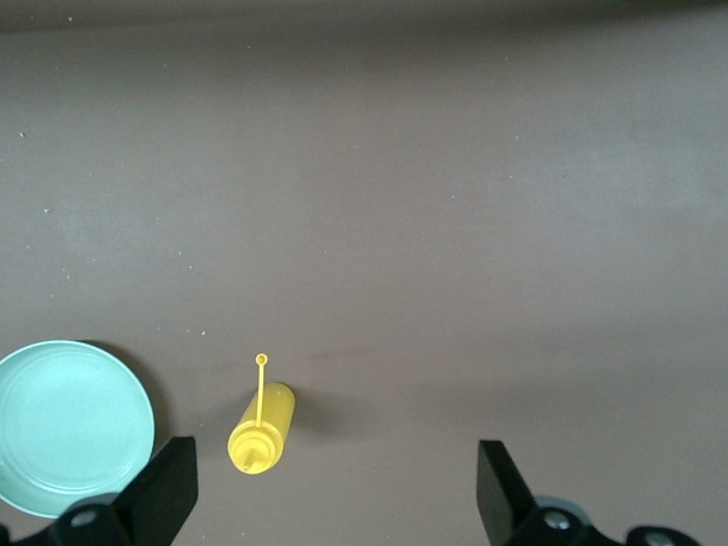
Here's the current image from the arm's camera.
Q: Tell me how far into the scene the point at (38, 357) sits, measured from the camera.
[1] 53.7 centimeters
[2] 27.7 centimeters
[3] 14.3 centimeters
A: 1
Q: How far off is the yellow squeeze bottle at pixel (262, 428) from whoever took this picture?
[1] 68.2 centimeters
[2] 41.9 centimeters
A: 2
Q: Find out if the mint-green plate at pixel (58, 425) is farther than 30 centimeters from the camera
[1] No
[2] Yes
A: 2
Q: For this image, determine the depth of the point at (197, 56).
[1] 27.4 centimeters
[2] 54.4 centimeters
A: 2
